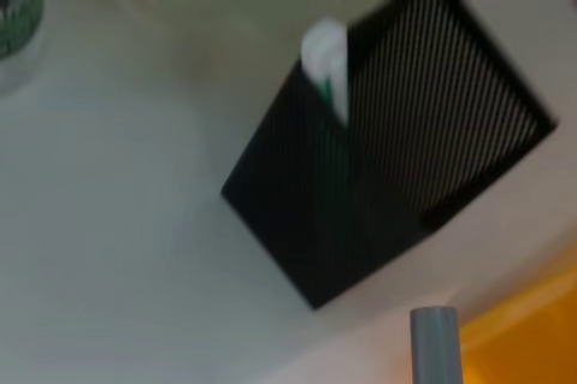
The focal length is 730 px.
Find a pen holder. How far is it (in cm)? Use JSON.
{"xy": [389, 157], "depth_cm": 33.8}
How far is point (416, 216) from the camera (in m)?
0.240
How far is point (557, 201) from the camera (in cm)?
39.0
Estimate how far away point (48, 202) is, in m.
0.311
